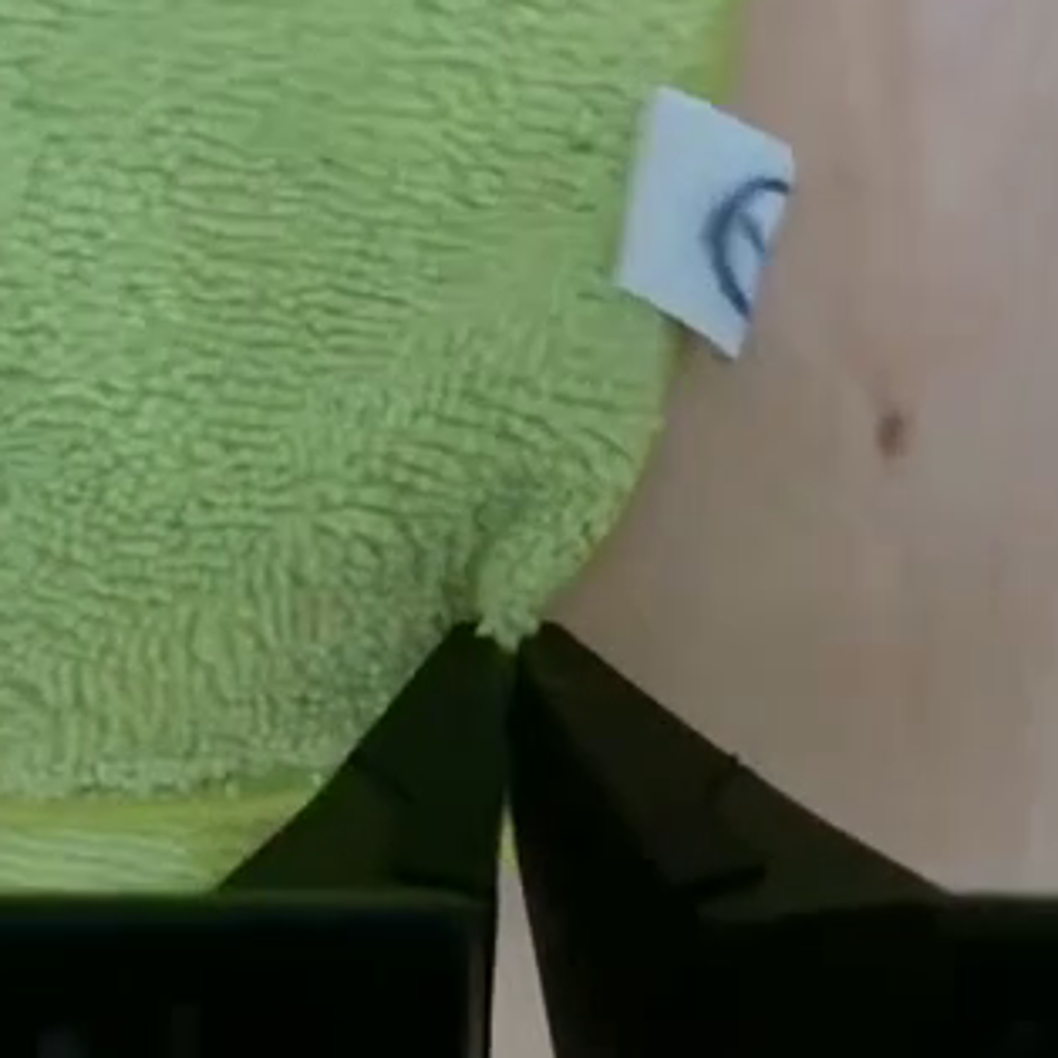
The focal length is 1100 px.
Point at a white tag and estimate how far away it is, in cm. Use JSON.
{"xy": [705, 217], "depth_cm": 9.6}
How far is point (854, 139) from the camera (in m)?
0.09
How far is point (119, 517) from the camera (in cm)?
10.2
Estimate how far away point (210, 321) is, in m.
0.10
